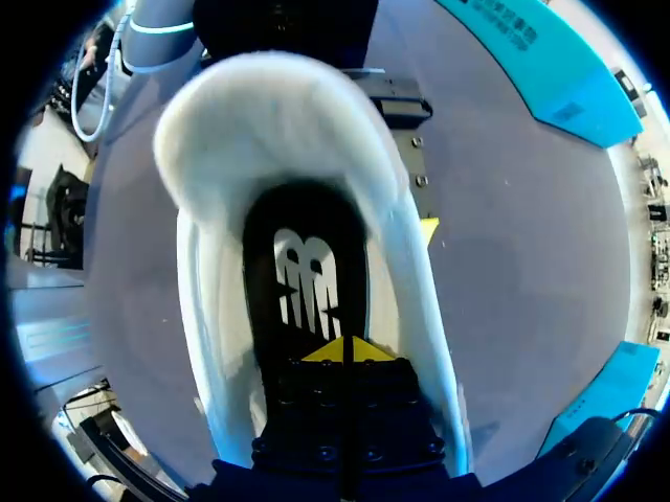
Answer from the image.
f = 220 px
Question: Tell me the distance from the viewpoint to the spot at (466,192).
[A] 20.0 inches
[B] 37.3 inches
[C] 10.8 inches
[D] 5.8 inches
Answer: [D]

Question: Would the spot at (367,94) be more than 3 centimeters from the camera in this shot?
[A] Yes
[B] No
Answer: [A]

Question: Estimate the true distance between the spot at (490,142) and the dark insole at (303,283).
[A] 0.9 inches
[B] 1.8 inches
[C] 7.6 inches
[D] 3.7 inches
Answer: [C]

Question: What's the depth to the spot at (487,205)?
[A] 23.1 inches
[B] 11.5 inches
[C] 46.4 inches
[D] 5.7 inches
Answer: [D]

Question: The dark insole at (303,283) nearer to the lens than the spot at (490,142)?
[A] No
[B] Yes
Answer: [B]

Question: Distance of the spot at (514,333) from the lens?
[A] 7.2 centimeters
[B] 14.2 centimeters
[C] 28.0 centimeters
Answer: [B]

